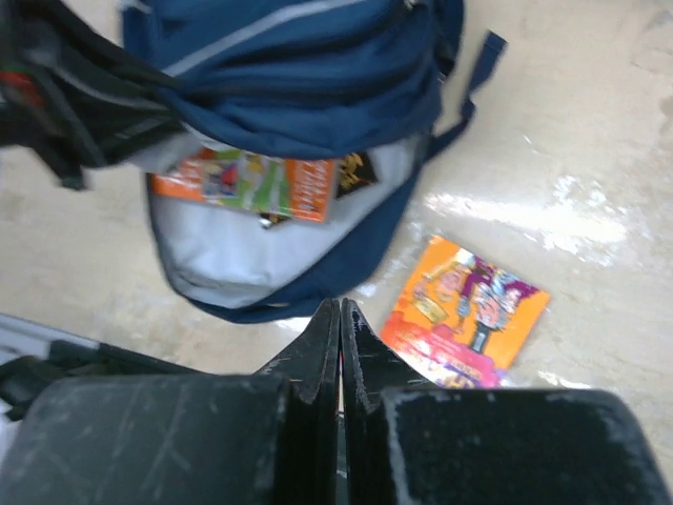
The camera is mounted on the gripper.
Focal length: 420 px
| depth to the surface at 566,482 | 1.2 in |
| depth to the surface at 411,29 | 10.3 in |
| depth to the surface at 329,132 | 9.7 in |
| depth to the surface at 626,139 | 15.7 in |
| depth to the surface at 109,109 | 9.1 in |
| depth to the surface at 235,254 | 17.9 in |
